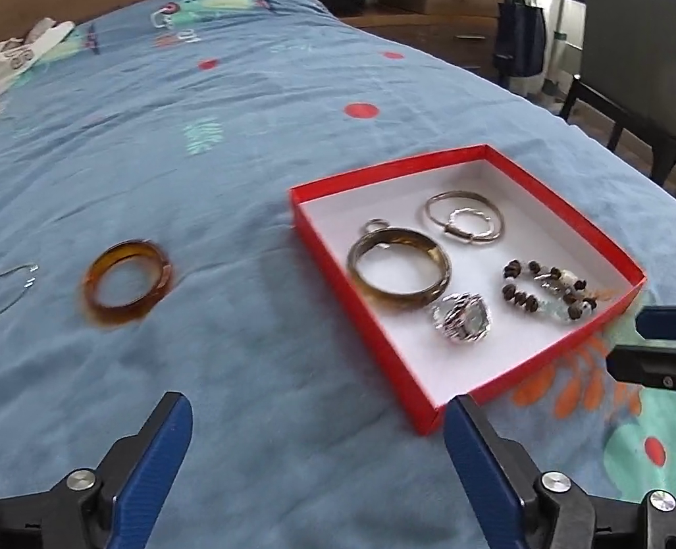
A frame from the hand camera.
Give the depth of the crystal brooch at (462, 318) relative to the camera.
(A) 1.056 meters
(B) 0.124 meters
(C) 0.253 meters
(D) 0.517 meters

(C)

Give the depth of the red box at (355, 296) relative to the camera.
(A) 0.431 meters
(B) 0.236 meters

(B)

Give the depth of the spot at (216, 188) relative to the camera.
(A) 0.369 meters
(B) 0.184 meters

(A)

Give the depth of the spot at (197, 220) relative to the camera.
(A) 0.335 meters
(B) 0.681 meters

(A)

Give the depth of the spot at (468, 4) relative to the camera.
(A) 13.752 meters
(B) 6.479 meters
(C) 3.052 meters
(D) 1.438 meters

(D)

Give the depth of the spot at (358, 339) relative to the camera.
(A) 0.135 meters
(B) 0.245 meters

(B)

